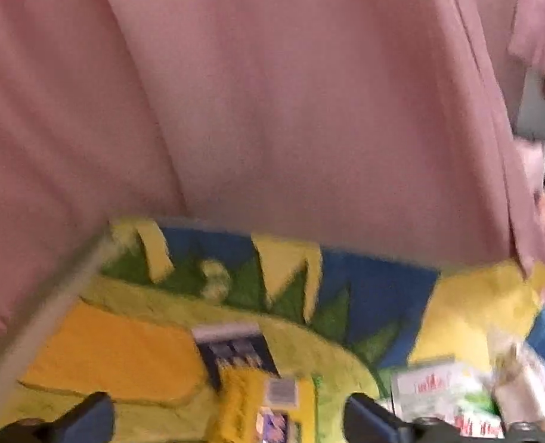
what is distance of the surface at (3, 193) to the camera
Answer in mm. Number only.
297
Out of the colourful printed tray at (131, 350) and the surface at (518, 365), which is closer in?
surface at (518, 365)
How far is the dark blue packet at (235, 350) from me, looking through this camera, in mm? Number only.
267
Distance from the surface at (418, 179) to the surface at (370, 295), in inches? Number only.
4.3
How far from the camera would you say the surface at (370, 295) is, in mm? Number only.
324
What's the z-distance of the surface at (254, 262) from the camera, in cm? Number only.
33.7
